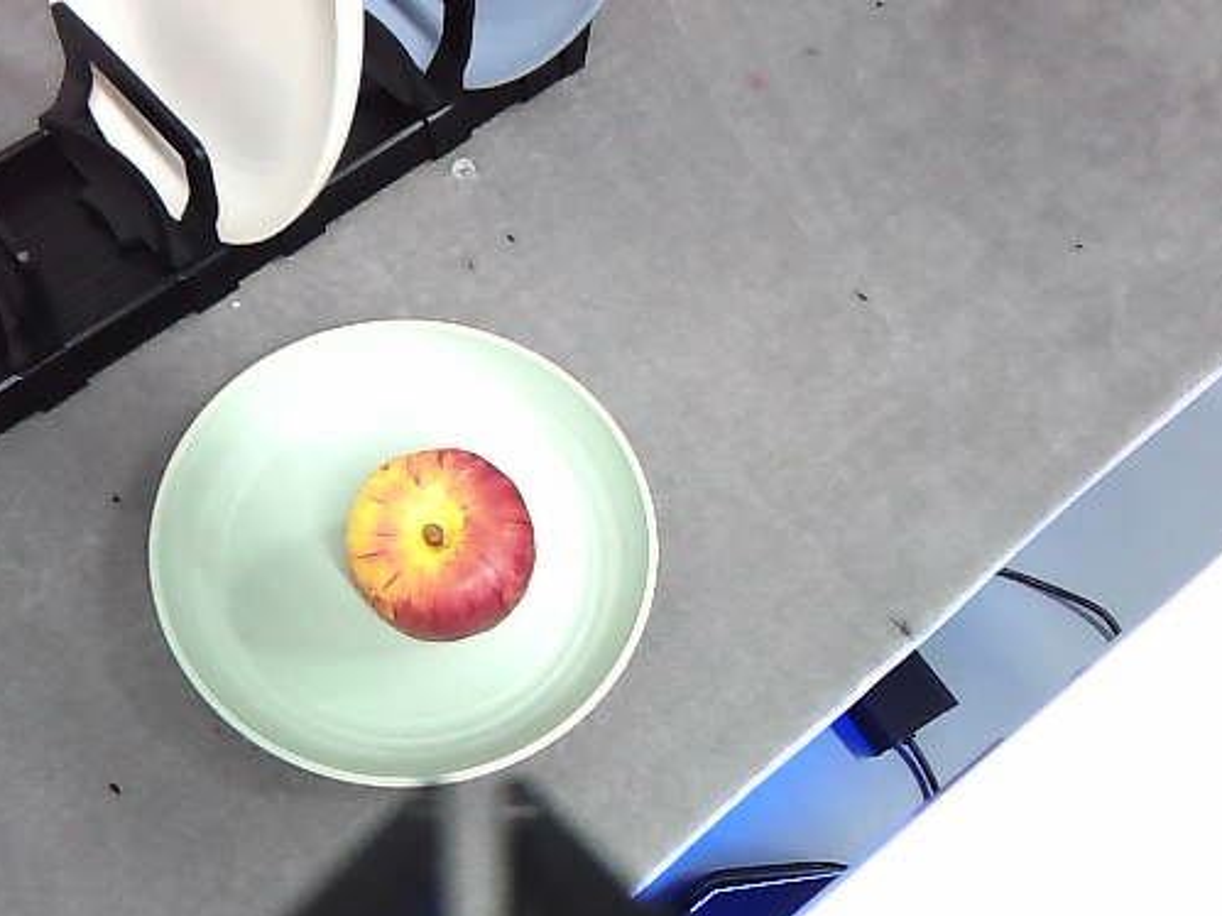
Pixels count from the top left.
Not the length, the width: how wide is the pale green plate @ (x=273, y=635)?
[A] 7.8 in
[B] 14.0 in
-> [A]
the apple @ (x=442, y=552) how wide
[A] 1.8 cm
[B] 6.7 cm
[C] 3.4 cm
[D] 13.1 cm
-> [B]
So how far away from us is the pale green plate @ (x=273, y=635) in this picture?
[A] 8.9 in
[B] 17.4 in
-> [B]
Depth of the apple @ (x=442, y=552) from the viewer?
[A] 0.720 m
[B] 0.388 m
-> [B]
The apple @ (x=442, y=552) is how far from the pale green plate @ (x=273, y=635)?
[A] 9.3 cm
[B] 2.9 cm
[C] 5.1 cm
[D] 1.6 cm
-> [A]
